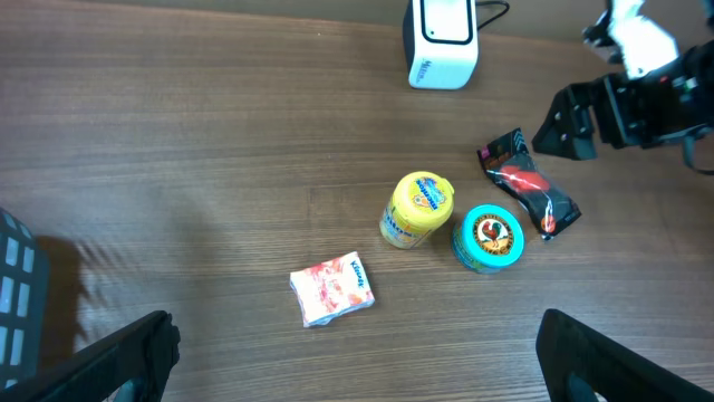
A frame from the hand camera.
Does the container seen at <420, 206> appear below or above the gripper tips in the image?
Above
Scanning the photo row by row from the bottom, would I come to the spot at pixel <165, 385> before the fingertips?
Yes
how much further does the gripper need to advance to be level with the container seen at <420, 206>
226 millimetres
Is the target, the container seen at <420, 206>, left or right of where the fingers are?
Right
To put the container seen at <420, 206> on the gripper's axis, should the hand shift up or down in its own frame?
Down
